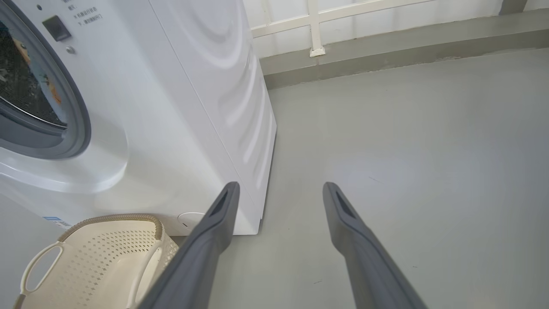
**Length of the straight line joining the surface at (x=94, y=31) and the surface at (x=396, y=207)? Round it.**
52 cm.

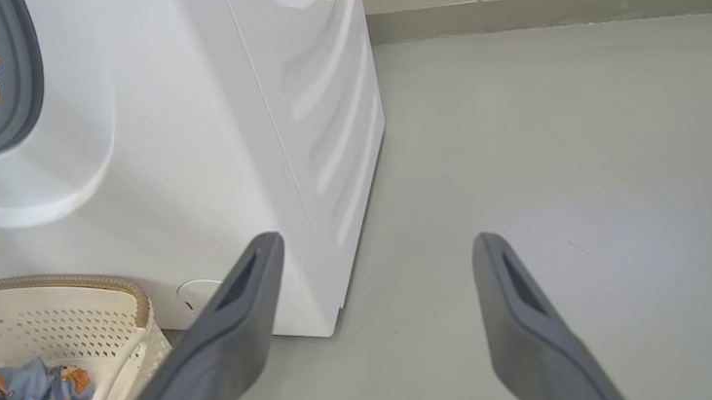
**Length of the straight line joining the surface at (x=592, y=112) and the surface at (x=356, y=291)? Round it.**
42 cm.

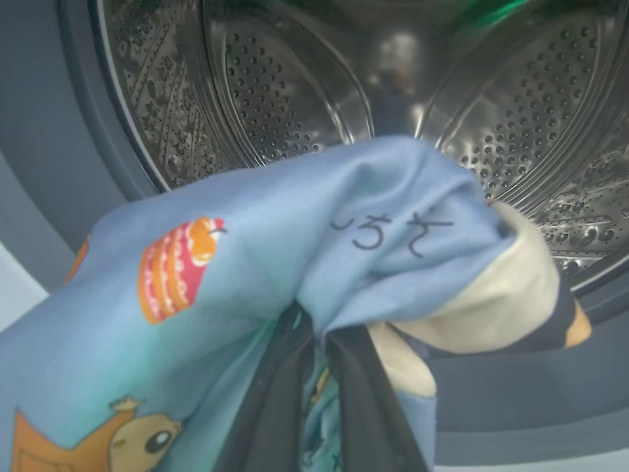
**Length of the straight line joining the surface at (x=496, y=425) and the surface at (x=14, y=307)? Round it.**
21 cm.

